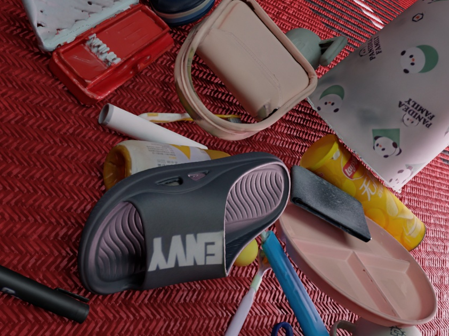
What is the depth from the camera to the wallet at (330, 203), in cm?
67.9
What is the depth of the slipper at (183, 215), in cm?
47.8
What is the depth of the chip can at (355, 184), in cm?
75.9
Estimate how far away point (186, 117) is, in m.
0.638
